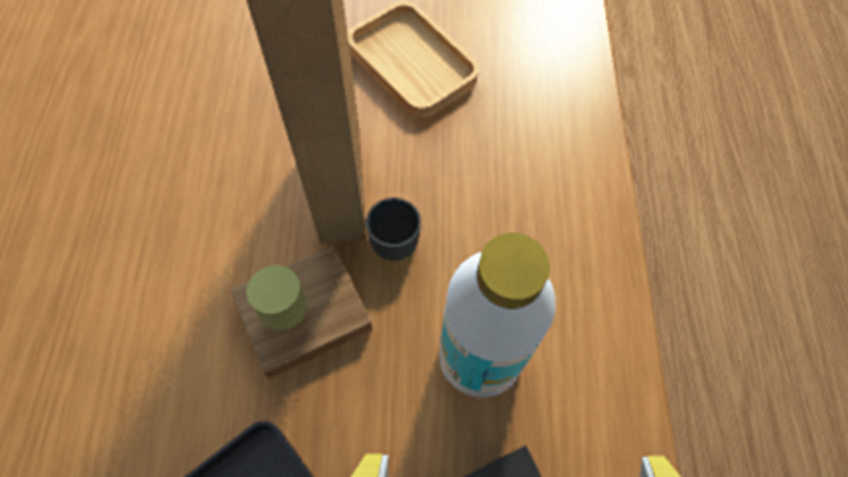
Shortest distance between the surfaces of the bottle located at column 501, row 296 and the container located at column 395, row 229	5.2 cm
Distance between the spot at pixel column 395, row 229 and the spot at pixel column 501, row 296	17.4 cm
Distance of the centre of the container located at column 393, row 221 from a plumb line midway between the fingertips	16.8 cm
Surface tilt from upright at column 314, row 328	89°
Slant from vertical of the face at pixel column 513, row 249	90°
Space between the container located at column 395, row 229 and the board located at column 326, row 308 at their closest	2.1 cm
